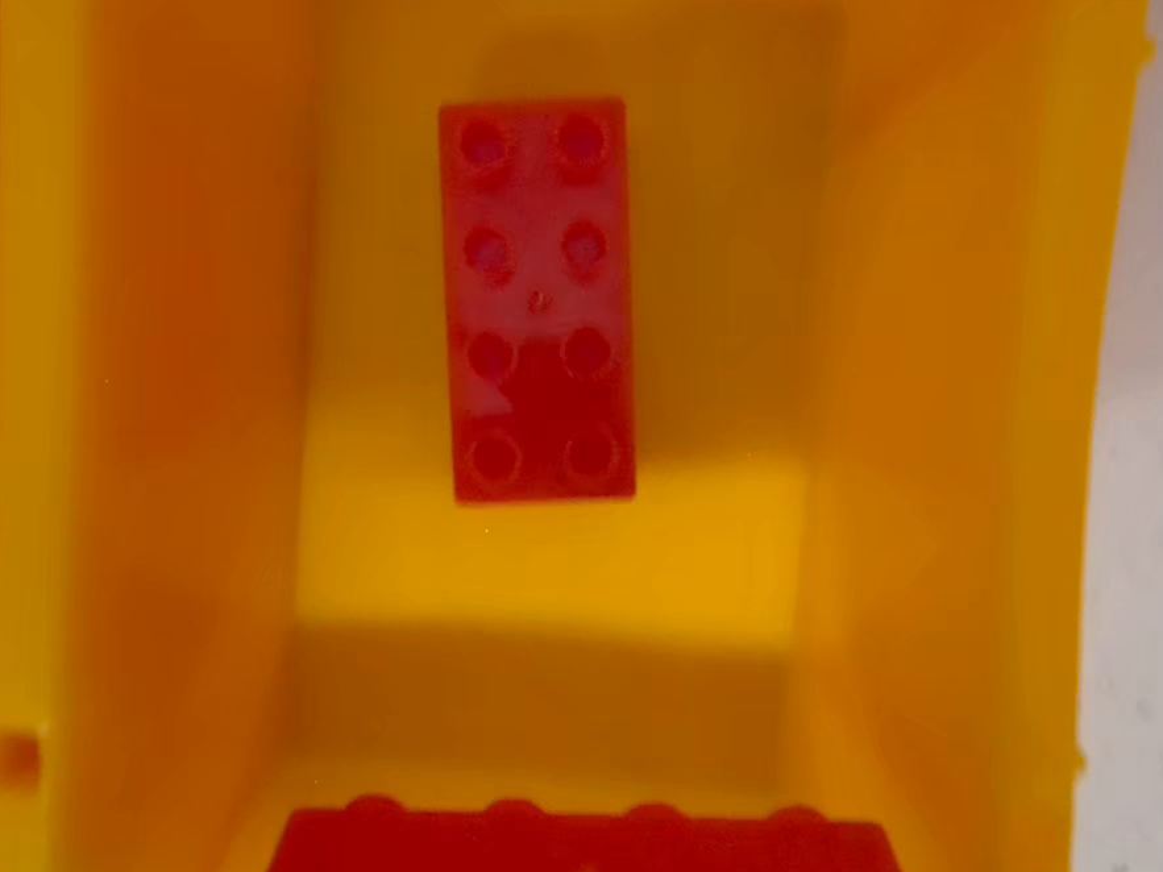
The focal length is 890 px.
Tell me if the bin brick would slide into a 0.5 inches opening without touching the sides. No
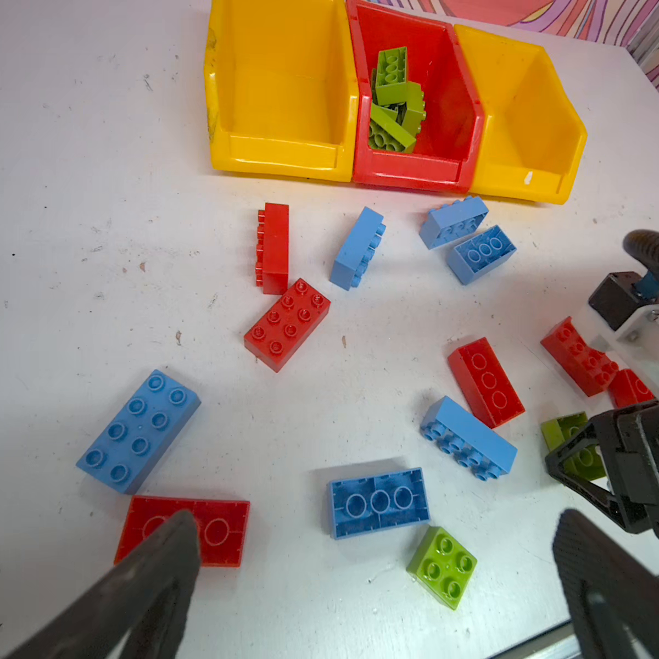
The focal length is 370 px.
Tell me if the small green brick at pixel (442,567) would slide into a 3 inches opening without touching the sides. Yes
